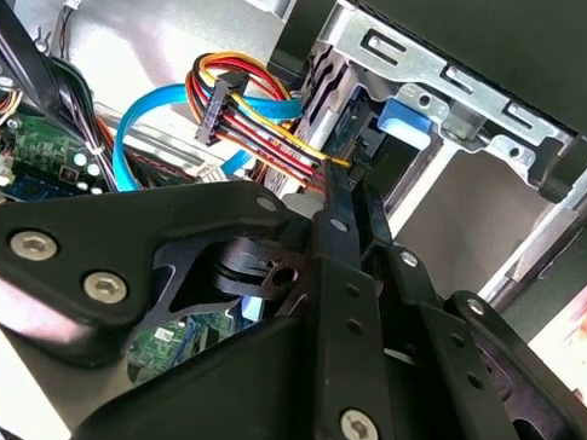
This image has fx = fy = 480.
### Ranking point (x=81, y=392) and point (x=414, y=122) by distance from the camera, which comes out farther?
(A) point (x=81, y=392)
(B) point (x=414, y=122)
B

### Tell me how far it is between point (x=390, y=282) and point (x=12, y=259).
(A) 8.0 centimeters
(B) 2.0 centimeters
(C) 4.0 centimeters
A

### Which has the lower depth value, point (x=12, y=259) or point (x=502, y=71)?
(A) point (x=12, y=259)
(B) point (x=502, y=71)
A

